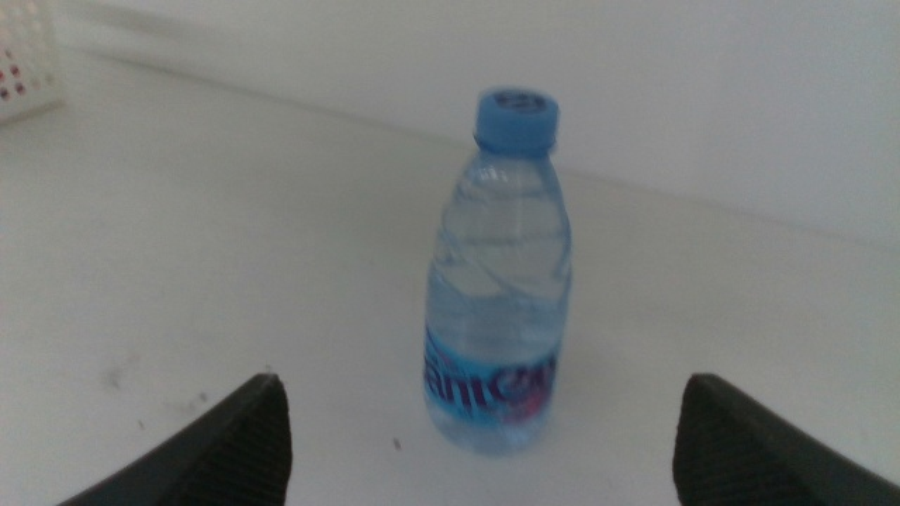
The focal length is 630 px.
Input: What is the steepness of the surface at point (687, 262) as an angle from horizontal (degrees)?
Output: 0
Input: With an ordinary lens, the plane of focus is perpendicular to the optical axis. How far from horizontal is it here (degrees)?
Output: 58
